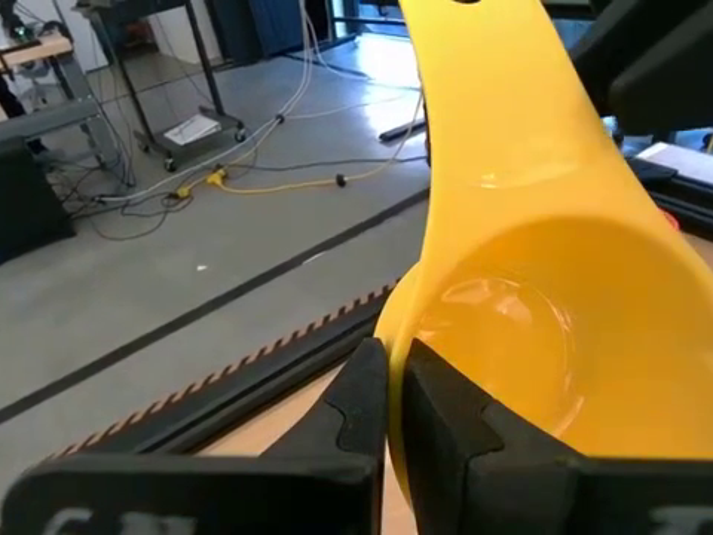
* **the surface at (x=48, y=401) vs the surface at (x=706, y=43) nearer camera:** The surface at (x=706, y=43).
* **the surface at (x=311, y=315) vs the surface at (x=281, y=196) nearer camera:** The surface at (x=311, y=315).
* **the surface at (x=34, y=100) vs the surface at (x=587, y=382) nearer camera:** The surface at (x=587, y=382).
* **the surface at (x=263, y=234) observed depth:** 2.29 metres.
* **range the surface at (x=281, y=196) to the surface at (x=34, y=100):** 1.71 metres.
